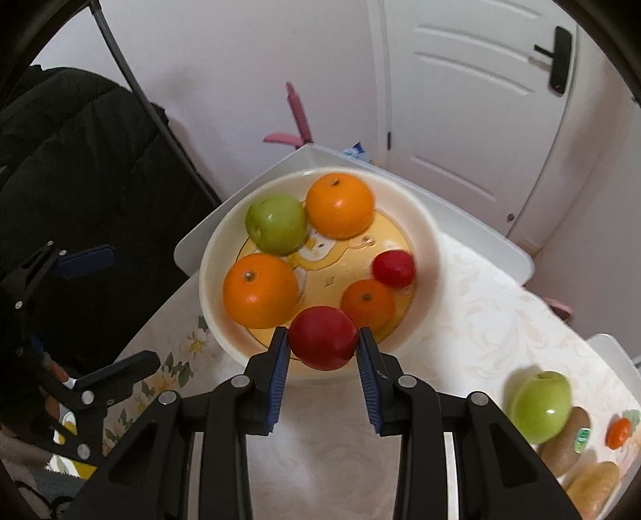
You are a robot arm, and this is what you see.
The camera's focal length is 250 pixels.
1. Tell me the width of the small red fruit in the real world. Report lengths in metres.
0.033
